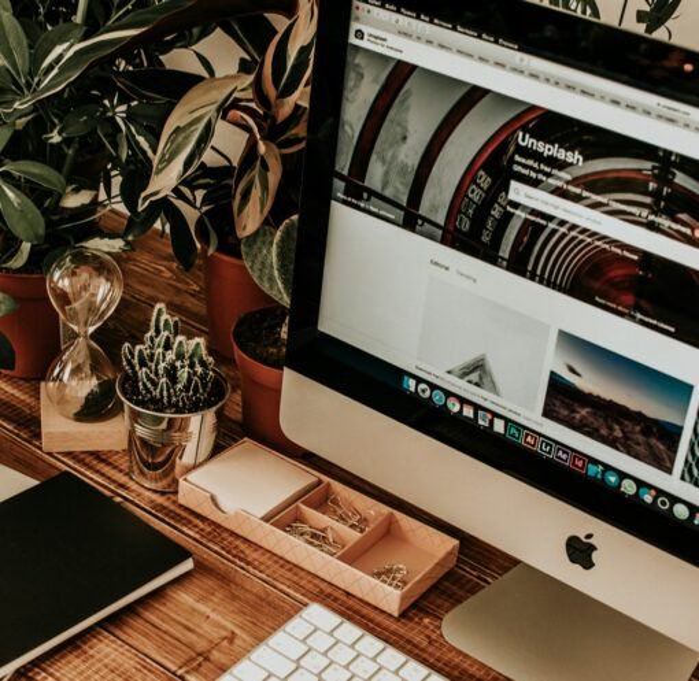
The white apple keyboard or the terracotta pot at (262, 403): which one is farther away from the camera? Tell me briefly.
Answer: The terracotta pot is farther.
Let's figure out how wide the metal cup planter is. Tell me briefly.
Answer: Around 0.09 m across.
